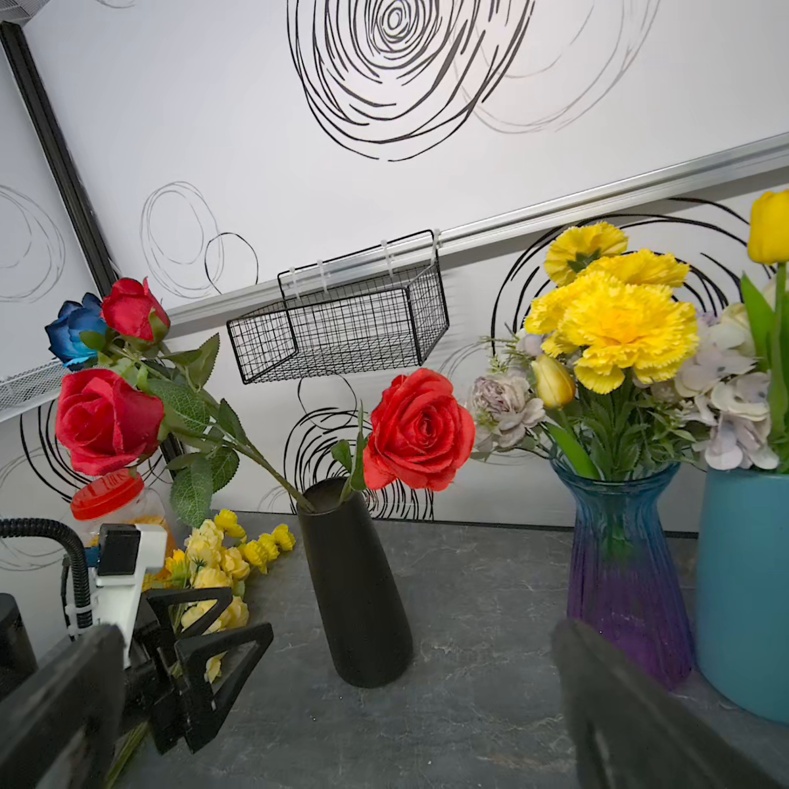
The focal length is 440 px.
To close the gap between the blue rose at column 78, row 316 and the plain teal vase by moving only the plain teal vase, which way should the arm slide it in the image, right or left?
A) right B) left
B) left
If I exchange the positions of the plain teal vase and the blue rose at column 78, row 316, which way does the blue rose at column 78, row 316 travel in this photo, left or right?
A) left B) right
B) right
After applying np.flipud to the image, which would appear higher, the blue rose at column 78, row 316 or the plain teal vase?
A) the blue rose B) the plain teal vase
B) the plain teal vase
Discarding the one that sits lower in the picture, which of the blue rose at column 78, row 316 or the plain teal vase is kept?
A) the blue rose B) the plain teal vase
A) the blue rose
